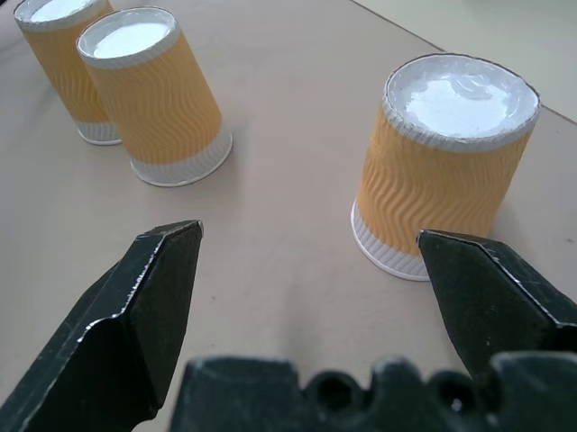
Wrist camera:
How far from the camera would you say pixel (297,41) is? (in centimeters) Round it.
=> I'd estimate 34 centimeters.
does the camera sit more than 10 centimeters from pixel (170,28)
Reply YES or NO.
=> YES
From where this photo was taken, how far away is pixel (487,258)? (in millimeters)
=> It's roughly 73 millimeters from the lens.
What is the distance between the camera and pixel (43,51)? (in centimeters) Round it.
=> Estimated at 23 centimeters.
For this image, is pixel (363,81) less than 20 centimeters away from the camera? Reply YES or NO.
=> NO
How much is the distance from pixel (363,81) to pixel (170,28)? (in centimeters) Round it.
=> Close to 17 centimeters.
